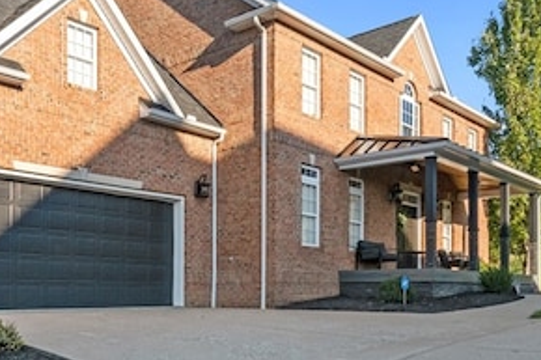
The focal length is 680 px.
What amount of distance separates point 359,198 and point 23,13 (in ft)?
31.8

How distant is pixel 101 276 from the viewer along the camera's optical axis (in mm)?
13025

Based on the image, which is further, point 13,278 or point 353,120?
point 353,120

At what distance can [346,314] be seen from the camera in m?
13.2

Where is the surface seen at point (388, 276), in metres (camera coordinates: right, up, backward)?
(2.70, -2.23, -15.97)

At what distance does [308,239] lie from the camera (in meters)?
16.0

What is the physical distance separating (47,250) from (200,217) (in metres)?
4.03

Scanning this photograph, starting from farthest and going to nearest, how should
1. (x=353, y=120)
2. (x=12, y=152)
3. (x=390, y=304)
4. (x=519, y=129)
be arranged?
(x=519, y=129), (x=353, y=120), (x=390, y=304), (x=12, y=152)

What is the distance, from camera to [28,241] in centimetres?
1174

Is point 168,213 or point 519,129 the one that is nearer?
point 168,213

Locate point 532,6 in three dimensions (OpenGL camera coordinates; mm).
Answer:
(9414, 6285, -25464)

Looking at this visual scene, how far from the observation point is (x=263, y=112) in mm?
15088

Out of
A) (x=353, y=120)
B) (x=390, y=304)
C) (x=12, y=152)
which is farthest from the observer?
(x=353, y=120)

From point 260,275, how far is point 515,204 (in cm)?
1457

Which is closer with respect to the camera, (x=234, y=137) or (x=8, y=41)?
(x=8, y=41)

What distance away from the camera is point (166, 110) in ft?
47.1

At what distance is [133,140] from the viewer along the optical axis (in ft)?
45.0

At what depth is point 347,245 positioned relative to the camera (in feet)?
56.2

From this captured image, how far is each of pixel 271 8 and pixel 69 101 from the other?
195 inches

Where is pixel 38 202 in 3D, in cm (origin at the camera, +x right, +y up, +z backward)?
(-417, -40, -1188)

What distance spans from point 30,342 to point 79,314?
340cm

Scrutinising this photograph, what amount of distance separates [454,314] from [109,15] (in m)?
8.77

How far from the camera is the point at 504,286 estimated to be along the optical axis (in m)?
16.4
